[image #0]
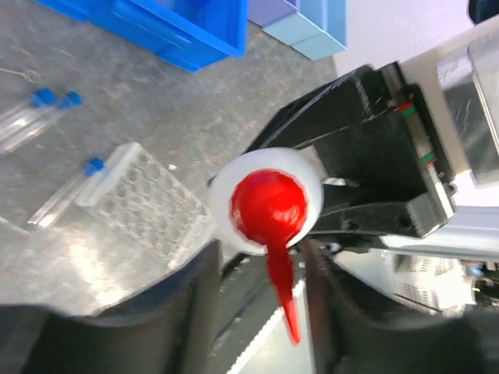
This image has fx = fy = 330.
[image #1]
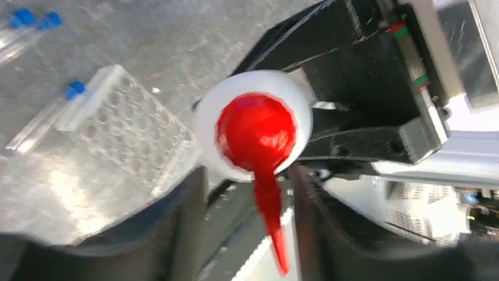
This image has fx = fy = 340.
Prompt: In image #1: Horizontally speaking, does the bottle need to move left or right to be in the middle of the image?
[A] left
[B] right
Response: B

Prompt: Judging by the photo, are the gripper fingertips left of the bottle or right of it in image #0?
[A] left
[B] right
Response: B

